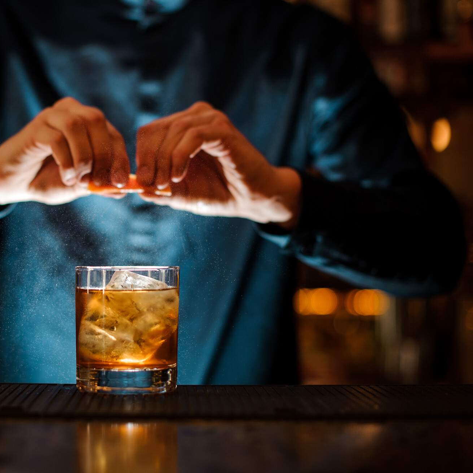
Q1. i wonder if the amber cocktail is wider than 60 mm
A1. Yes

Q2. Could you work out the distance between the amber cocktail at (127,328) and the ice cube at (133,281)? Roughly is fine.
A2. 34 mm

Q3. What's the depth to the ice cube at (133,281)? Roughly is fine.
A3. 692 mm

